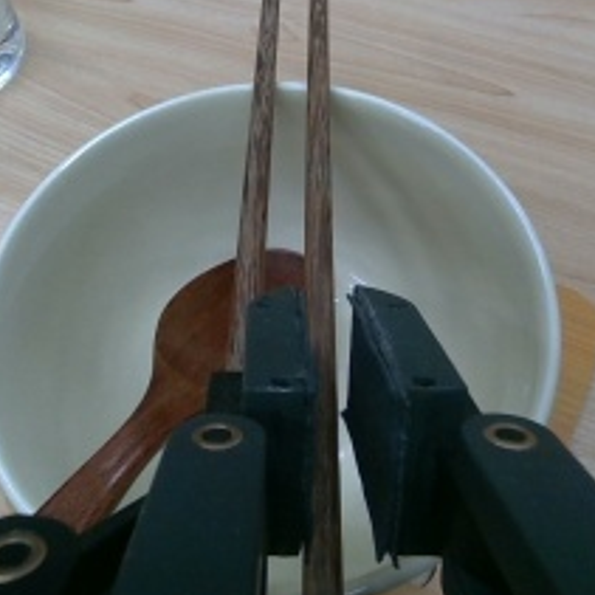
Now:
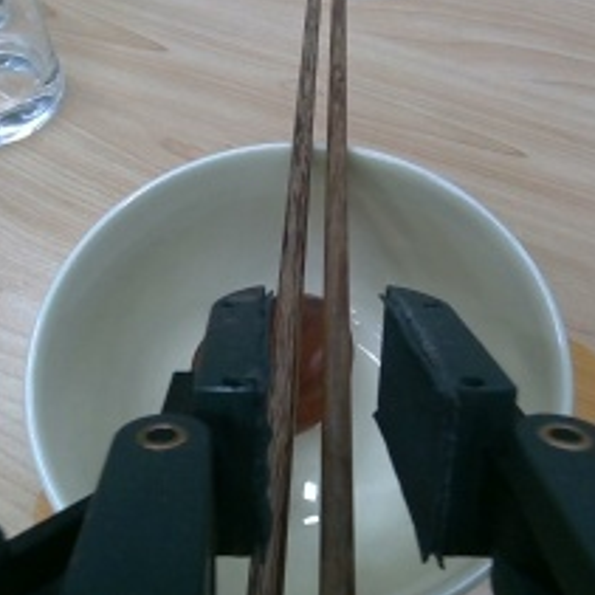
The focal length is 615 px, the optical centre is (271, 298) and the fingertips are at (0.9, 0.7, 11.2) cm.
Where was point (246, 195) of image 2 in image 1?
[207, 144]
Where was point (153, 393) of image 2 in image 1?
[117, 361]
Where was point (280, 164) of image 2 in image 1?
[241, 107]
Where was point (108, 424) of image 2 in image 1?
[76, 401]
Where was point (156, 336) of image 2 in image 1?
[119, 301]
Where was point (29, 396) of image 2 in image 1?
out of view
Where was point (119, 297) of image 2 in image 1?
[75, 259]
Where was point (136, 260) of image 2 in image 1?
[91, 219]
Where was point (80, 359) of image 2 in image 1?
[36, 329]
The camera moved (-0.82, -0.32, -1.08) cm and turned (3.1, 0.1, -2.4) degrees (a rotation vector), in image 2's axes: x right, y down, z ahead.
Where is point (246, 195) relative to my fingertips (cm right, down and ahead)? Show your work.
Same point in image 1: (207, 144)
Lens distortion: small
Corrected for the turn = (207, 144) rotated by (-3.1, -0.1, 2.4) degrees = (212, 176)
Disparity in x = 212 − 246 = -34 px
Pixels from centre = 212 − 271 = -59 px
Depth = (focal length × move right − pixels from centre × move ahead) ÷ disparity = (615 × (-0.82) − (-59) × (-1.08)) ÷ (-34) = (-504.3 − 63.72) ÷ (-34) = -568.02 ÷ (-34) = 16.7 cm
Right of the camera = (x − centre x) × depth ÷ focal length = (246 − 271) × 16.7 ÷ 615 = -0.7 cm
Down from the camera = (y − centre y) × depth ÷ focal length = (195 − 298) × 16.7 ÷ 615 = -2.8 cm
From the fingertips = (right, down, depth) − fingertips = (-0.7, -2.8, 16.7) − (0.9, 0.7, 11.2) = (-1.6, -3.5, 5.5) cm
Between the fingers? no
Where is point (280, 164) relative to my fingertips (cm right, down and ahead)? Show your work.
Same point in image 1: (241, 107)
Lens distortion: small
Corrected for the turn = (241, 107) rotated by (-3.1, -0.1, 2.4) degrees = (248, 142)
Disparity in x = 248 − 280 = -32 px
Pixels from centre = 248 − 271 = -23 px
Depth = (focal length × move right − pixels from centre × move ahead) ÷ disparity = (615 × (-0.82) − (-23) × (-1.08)) ÷ (-32) = (-504.3 − 24.84) ÷ (-32) = -529.14 ÷ (-32) = 16.5 cm
Right of the camera = (x − centre x) × depth ÷ focal length = (280 − 271) × 16.5 ÷ 615 = 0.2 cm
Down from the camera = (y − centre y) × depth ÷ focal length = (164 − 298) × 16.5 ÷ 615 = -3.6 cm
From the fingertips = (right, down, depth) − fingertips = (0.2, -3.6, 16.5) − (0.9, 0.7, 11.2) = (-0.7, -4.3, 5.3) cm
Between the fingers? no
